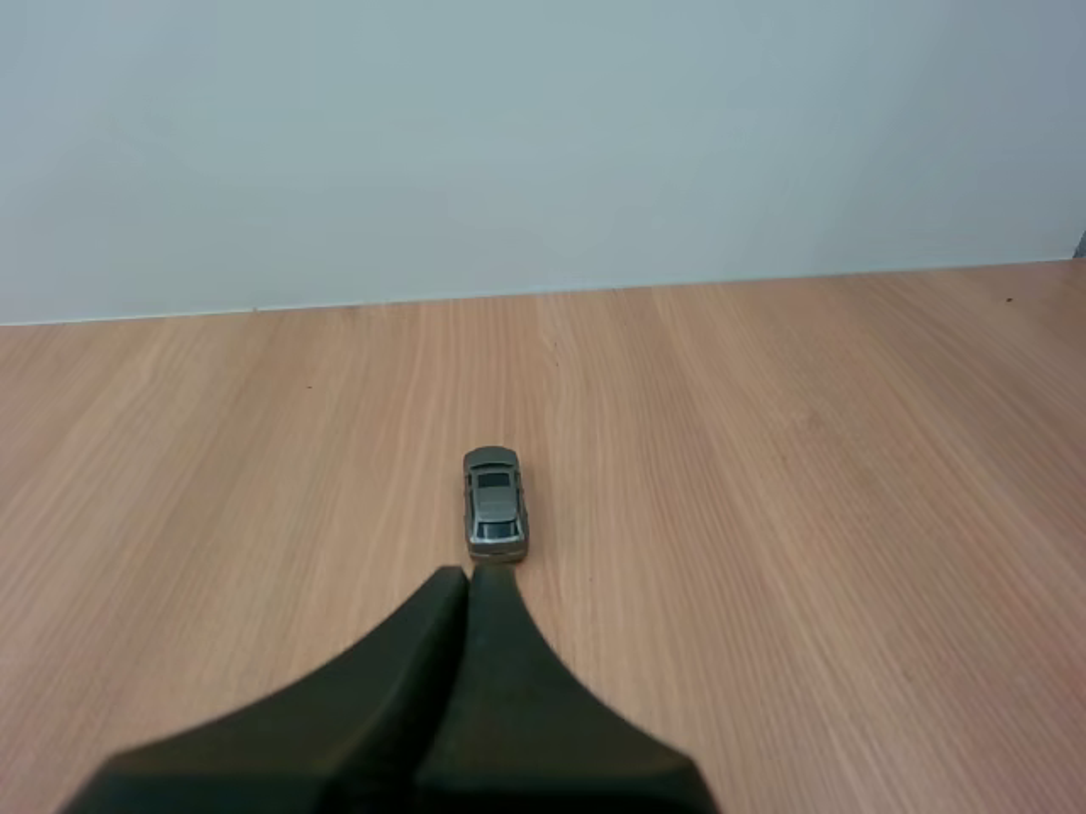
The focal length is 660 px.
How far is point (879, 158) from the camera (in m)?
0.441
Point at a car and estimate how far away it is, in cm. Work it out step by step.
Pixel: (496, 512)
Opposite edges: (466, 505), (525, 503)
Size in pixels = √((525 - 466)² + (505 - 503)²) = 59 px
Physical size ≈ 2.5 cm
Distance = focal length × physical size / size in pixels = 660 × 2.5 / 59 = 28.0 cm
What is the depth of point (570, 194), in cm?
43.7
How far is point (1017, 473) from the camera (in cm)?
31.0
